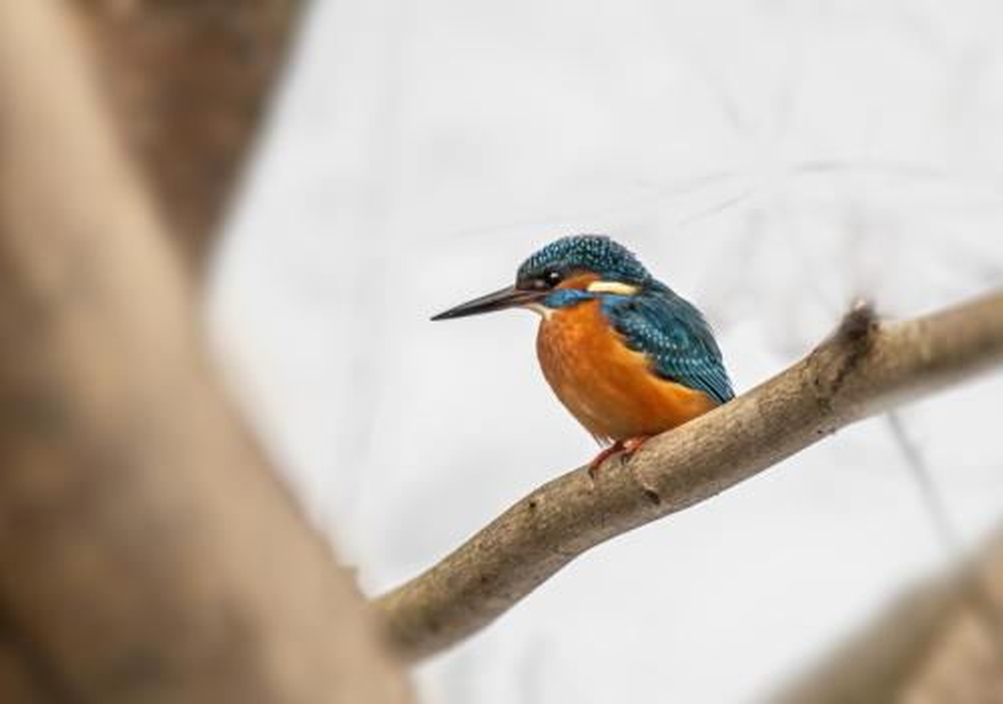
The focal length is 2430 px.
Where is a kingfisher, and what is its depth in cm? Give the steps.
Pixel: (614, 339)
Opposite edges: (522, 263), (695, 416)
Size in pixels = sqrt((695 - 522)^2 + (416 - 263)^2) = 231 px
Real size: about 8.7 cm
Depth = focal length * real size / size in pixels = 2430 * 8.7 / 231 = 91.5 cm
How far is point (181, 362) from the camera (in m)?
0.526
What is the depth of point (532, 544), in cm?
83.2
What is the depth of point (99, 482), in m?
0.516
